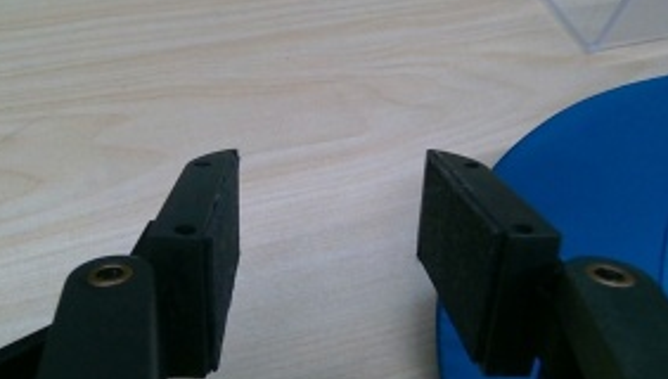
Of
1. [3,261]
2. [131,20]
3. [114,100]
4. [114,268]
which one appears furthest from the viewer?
[131,20]

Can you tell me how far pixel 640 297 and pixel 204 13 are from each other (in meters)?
0.200

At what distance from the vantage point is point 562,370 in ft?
0.249

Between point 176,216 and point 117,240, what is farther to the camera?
point 117,240

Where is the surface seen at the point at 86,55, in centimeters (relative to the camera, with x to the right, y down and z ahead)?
(-10.0, -5.4, 20.1)

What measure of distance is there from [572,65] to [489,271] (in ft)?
0.560

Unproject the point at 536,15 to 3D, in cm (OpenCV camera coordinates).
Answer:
(9.1, -7.9, 23.8)

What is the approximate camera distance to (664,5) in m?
0.213

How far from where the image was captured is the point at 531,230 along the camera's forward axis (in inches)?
3.24

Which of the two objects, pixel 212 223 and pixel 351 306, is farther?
pixel 351 306

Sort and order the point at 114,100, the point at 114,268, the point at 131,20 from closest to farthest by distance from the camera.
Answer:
the point at 114,268, the point at 114,100, the point at 131,20

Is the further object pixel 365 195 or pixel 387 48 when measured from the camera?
pixel 387 48

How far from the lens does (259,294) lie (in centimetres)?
15.4

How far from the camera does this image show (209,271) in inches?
3.15

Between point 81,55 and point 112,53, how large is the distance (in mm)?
12

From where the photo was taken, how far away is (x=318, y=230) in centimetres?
16.7

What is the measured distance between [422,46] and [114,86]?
0.415 feet

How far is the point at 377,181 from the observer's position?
0.592ft

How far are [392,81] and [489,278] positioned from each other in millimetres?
137

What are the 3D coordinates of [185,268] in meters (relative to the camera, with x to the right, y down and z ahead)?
(-0.023, 0.012, 0.078)

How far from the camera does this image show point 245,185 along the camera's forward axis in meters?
0.174

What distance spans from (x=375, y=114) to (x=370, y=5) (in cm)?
6.4

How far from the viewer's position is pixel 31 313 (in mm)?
143
